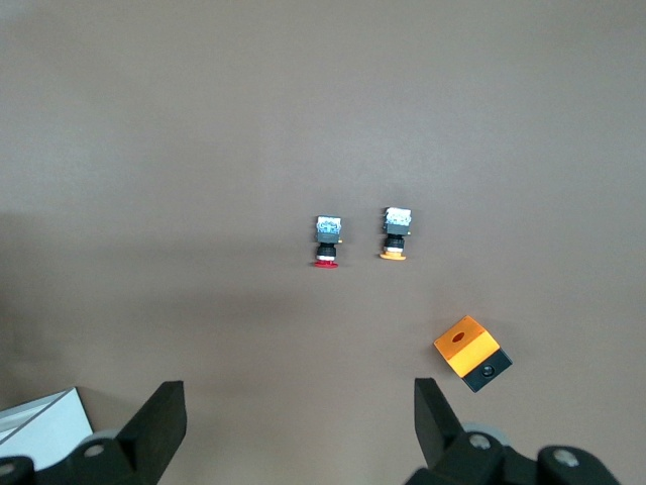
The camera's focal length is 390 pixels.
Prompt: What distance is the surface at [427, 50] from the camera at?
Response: The distance between the lens and the surface at [427, 50] is 56.7 centimeters.

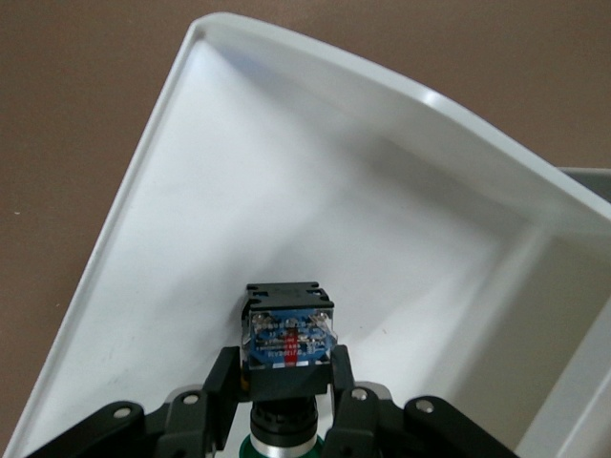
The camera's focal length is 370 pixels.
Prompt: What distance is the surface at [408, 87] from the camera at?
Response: The distance between the lens and the surface at [408, 87] is 10.7 centimeters.

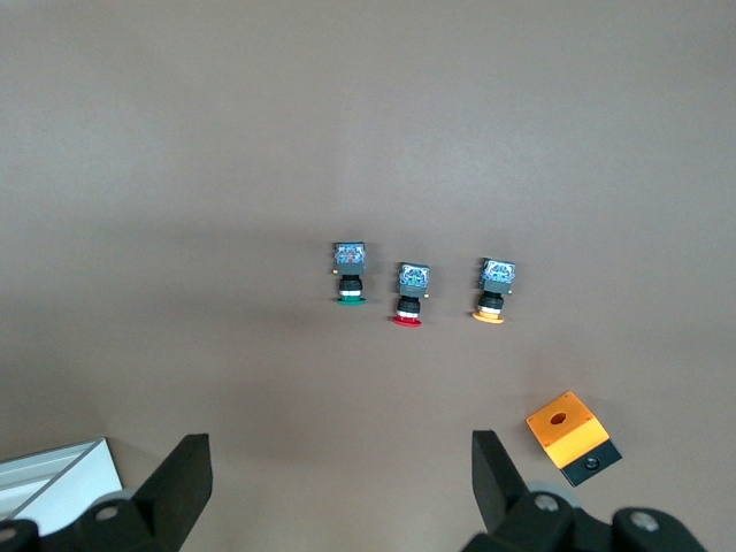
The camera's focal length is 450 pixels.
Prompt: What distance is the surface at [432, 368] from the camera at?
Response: The distance between the lens and the surface at [432, 368] is 59.2 centimeters.

